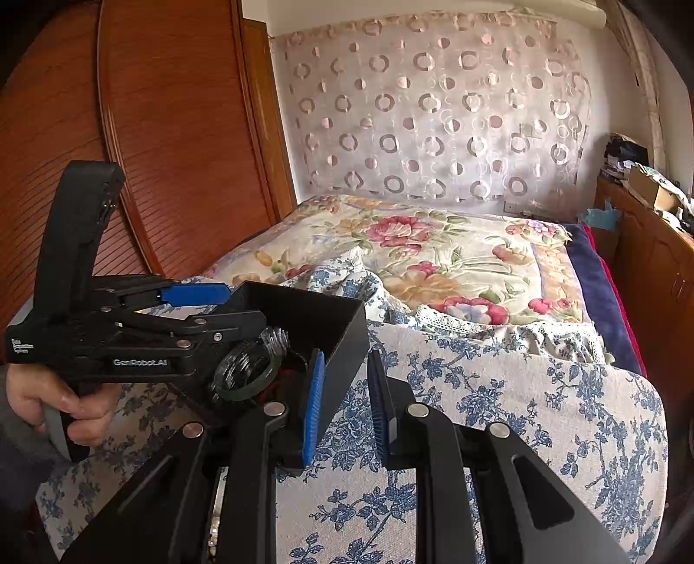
1. depth from camera for the wooden wardrobe at <143, 143>
Reply in plain English.
24.3 in, roughly.
2. Which is nearer in depth, point <507, 204> or point <162, 189>? Reply in plain English.
point <162, 189>
3. Point <224, 450> or point <145, 151>, farther from camera? Reply in plain English.
Point <145, 151> is further away.
4. how far the wooden wardrobe at <143, 143> from point <224, 450>
Reply in plain English.
40.7 in
